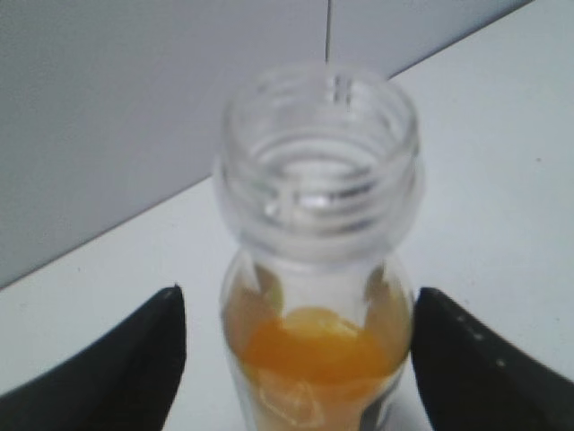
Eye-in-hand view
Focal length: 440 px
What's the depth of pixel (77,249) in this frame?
Roughly 28 cm.
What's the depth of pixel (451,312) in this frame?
Roughly 10 cm.
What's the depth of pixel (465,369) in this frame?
Roughly 9 cm.
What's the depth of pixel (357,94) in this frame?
Roughly 39 cm.
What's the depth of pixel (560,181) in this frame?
Roughly 31 cm.
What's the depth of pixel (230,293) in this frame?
Roughly 25 cm.
